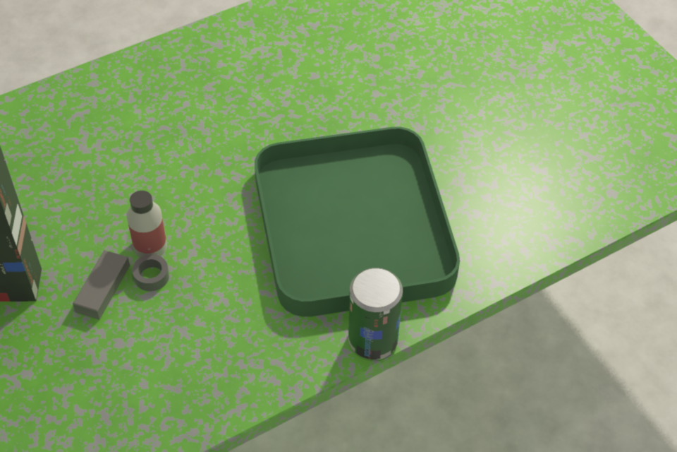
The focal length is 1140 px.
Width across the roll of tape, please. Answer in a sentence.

I'd estimate 5 cm.

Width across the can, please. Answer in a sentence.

I'd estimate 6 cm.

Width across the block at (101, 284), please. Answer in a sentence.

I'd estimate 4 cm.

